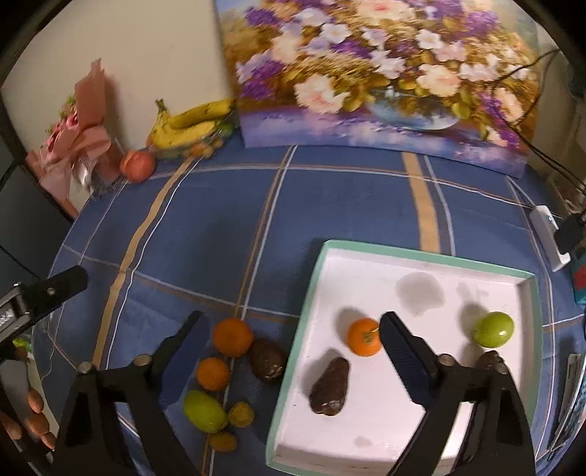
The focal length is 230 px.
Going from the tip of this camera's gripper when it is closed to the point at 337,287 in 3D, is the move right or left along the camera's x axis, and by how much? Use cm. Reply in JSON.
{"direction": "right", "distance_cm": 4.5}

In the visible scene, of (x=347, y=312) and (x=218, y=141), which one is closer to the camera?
(x=347, y=312)

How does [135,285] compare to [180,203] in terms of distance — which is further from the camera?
[180,203]

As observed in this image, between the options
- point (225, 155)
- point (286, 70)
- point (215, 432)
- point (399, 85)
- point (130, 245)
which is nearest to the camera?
point (215, 432)

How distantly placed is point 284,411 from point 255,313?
0.105 metres

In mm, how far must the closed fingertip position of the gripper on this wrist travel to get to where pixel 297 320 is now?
93

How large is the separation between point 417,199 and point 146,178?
525mm

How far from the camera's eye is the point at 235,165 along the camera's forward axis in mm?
363

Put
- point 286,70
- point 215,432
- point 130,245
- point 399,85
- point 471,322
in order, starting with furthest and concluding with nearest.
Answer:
point 130,245 → point 286,70 → point 399,85 → point 471,322 → point 215,432

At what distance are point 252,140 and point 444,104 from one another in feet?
1.135

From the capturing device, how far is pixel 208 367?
179 mm

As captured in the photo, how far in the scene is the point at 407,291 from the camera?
21.0 cm

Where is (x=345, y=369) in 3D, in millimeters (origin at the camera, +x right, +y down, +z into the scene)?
(45, 99, 167)

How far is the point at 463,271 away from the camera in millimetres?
197

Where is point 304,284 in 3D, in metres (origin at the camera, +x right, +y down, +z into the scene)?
(0.013, 0.035, 0.235)

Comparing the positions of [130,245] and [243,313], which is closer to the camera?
[243,313]

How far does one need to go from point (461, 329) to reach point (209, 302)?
0.917 feet

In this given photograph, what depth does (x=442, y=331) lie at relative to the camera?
0.180m

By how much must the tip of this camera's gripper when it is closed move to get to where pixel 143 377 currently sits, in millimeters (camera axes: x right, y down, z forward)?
(-52, 7, -74)

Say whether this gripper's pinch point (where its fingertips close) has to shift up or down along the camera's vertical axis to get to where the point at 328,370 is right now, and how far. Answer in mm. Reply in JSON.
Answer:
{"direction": "down", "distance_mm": 65}

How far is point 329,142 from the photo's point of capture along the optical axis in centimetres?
35.1

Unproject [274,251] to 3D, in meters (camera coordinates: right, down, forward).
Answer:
(-0.020, 0.001, 0.260)

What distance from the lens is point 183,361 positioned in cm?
7.5

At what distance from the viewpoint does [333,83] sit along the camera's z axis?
27.1 centimetres

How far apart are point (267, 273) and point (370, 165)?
0.225m

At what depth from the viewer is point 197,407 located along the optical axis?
0.501ft

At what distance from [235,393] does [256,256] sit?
0.510ft
